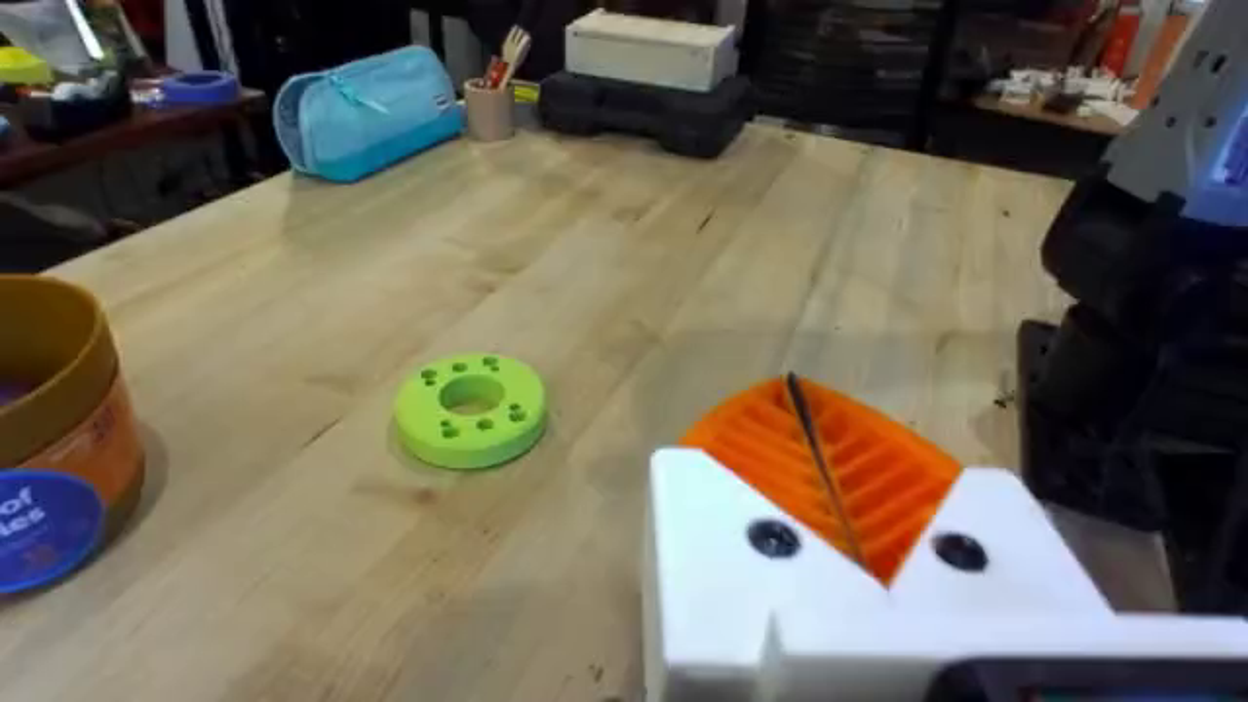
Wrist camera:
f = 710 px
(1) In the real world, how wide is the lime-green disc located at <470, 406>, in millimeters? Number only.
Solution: 85
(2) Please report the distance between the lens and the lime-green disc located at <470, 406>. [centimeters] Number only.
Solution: 43.2
